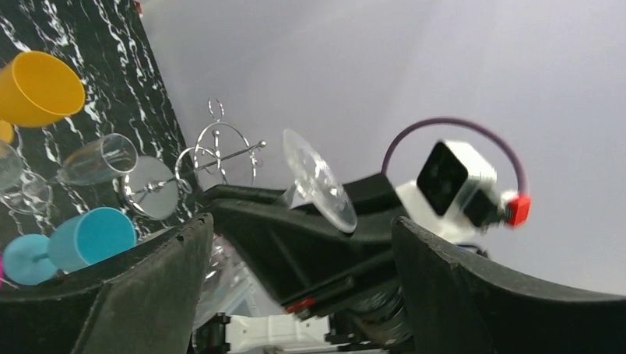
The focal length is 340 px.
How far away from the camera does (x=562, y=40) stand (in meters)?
0.584

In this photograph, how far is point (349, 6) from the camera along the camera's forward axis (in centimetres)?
70.2

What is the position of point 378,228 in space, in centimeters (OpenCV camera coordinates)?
(3.9, 3.1, 20.1)

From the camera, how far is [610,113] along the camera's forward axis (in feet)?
1.915

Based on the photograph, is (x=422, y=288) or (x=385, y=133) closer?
(x=422, y=288)

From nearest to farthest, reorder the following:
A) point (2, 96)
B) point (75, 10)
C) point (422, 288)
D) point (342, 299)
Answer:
point (422, 288) → point (342, 299) → point (2, 96) → point (75, 10)

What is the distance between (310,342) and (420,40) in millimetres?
598

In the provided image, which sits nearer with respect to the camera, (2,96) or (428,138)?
(2,96)

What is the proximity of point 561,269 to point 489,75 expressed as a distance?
41.4cm

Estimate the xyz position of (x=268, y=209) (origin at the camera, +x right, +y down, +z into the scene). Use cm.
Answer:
(-2.5, 1.8, 18.9)

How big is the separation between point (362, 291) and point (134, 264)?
15.4 centimetres

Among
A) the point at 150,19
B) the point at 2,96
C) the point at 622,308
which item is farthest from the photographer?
the point at 150,19

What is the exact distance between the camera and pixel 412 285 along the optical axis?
12.3 centimetres

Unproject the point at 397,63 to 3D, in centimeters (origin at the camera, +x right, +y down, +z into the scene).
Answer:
(17.1, -23.0, 68.7)

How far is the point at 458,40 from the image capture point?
2.100 feet

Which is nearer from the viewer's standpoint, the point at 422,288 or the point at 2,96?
the point at 422,288

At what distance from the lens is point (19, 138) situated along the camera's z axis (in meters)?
0.513

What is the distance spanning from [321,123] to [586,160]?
20.11 inches

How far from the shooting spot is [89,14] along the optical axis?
2.304 ft

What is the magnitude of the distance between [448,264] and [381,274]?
124 millimetres

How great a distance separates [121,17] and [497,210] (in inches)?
35.53

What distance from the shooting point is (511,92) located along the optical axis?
0.627m

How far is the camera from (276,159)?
0.834 m
